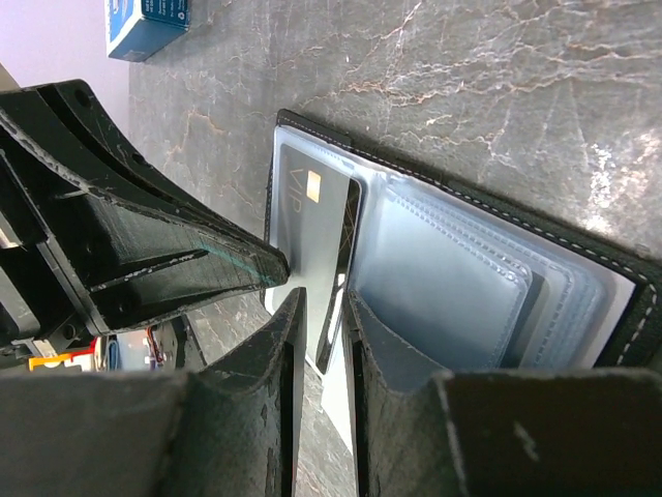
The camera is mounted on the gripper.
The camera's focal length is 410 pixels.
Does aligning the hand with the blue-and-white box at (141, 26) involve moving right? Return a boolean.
False
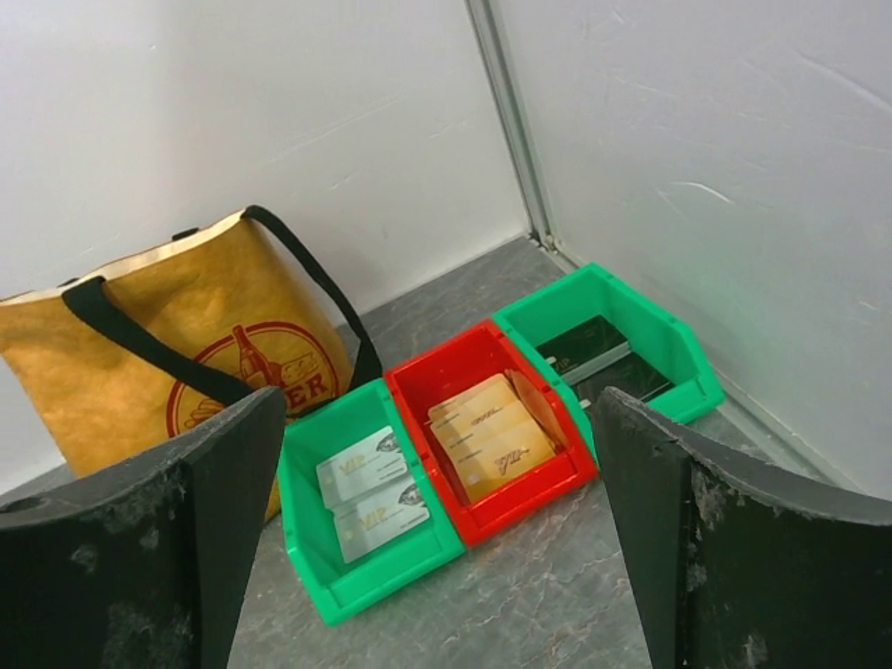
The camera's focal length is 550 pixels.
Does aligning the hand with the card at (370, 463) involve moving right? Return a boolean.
False
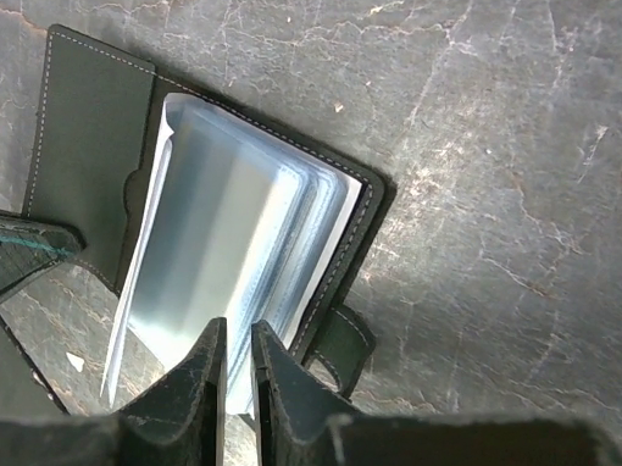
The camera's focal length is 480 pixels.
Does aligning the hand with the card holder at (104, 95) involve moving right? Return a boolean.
False
